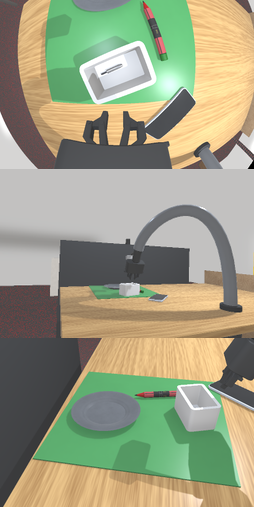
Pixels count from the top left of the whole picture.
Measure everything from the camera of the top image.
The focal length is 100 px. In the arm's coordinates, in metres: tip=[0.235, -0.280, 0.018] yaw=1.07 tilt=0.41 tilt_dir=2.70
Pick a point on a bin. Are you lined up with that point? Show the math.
Bin: pixel (119, 74)
Spot straight below the gripper: (119, 91)
Gap right in the image ≈ 0.001 m
Gap up in the image ≈ 0.036 m
Image right, in the arm's axes = (cos(yaw), sin(yaw)) = (cos(1.07), sin(1.07)) = (0.480, 0.877)
Image up, in the arm's axes = (-sin(yaw), cos(yaw)) = (-0.877, 0.480)
Move = gap right * image right + gap up * image up = 0.001 * (0.480, 0.877) + 0.036 * (-0.877, 0.480) = (-0.031, 0.018) m
New position = tip + move = (0.235, -0.280) + (-0.031, 0.018) = (0.204, -0.262) m
Length of the move = sqrt((-0.031)^2 + 0.018^2) = 0.036 m
Lined up (within 0.02 m)? 0.036 >= 0.02, so no
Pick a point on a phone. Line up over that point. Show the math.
Phone: pixel (171, 114)
Spot straight below the gripper: (119, 91)
Gap right in the image ≈ 0.128 m
Gap up in the image ≈ -0.065 m
Image right, in the arm's axes = (cos(yaw), sin(yaw)) = (cos(1.07), sin(1.07)) = (0.480, 0.877)
Image up, in the arm's axes = (-sin(yaw), cos(yaw)) = (-0.877, 0.480)
Move = gap right * image right + gap up * image up = 0.128 * (0.480, 0.877) + (-0.065) * (-0.877, 0.480) = (0.118, 0.081) m
New position = tip + move = (0.235, -0.280) + (0.118, 0.081) = (0.353, -0.199) m
Length of the move = sqrt(0.118^2 + 0.081^2) = 0.143 m
Lined up to begin with (within 0.02 m)? 0.143 >= 0.02, so no
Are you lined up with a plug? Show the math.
Plug: pixel (112, 69)
Spot straight below the gripper: (119, 91)
Gap right in the image ≈ -0.011 m
Gap up in the image ≈ 0.050 m
Image right, in the arm's axes = (cos(yaw), sin(yaw)) = (cos(1.07), sin(1.07)) = (0.480, 0.877)
Image up, in the arm's axes = (-sin(yaw), cos(yaw)) = (-0.877, 0.480)
Move = gap right * image right + gap up * image up = -0.011 * (0.480, 0.877) + 0.050 * (-0.877, 0.480) = (-0.049, 0.014) m
New position = tip + move = (0.235, -0.280) + (-0.049, 0.014) = (0.186, -0.266) m
Length of the move = sqrt((-0.049)^2 + 0.014^2) = 0.051 m
Lined up (within 0.02 m)? 0.051 >= 0.02, so no
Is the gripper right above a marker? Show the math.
Marker: pixel (155, 32)
Spot straight below the gripper: (119, 91)
Gap right in the image ≈ 0.077 m
Gap up in the image ≈ 0.124 m
Image right, in the arm's axes = (cos(yaw), sin(yaw)) = (cos(1.07), sin(1.07)) = (0.480, 0.877)
Image up, in the arm's axes = (-sin(yaw), cos(yaw)) = (-0.877, 0.480)
Move = gap right * image right + gap up * image up = 0.077 * (0.480, 0.877) + 0.124 * (-0.877, 0.480) = (-0.072, 0.127) m
New position = tip + move = (0.235, -0.280) + (-0.072, 0.127) = (0.163, -0.153) m
Length of the move = sqrt((-0.072)^2 + 0.127^2) = 0.146 m
Lined up (within 0.02 m)? 0.146 >= 0.02, so no
